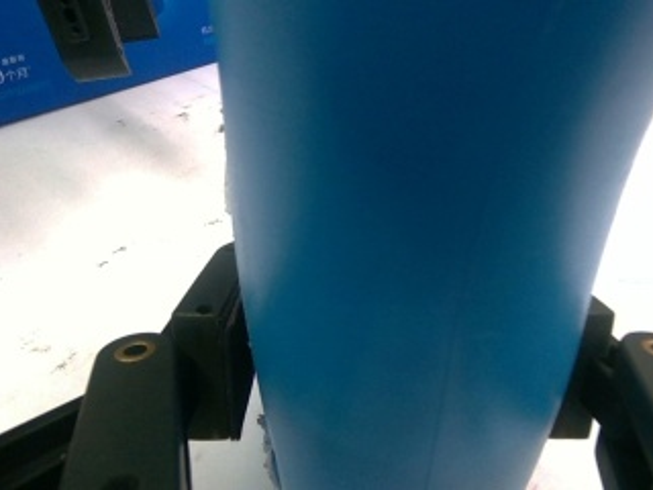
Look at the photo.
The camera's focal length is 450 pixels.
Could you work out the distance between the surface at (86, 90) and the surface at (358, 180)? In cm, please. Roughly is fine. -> Approximately 37 cm.
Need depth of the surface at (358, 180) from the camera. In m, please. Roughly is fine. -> Approximately 0.05 m.
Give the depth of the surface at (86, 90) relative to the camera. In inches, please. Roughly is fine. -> Approximately 14 in.
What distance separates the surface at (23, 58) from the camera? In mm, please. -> Approximately 311 mm.
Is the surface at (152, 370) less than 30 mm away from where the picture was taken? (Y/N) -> N.
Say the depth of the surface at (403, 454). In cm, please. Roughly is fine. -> Approximately 7 cm.
